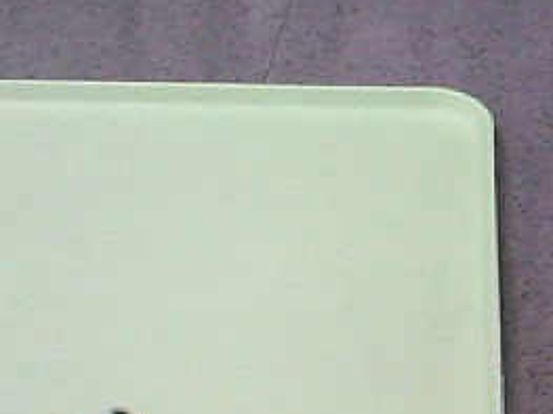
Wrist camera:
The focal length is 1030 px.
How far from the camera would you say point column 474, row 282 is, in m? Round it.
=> 0.44 meters
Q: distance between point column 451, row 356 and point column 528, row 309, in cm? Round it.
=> 4 centimeters
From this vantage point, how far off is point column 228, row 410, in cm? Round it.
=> 40 centimeters
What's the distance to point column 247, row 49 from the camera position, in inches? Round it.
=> 24 inches
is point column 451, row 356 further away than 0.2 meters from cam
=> yes
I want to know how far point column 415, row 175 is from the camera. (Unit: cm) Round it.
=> 50 centimeters
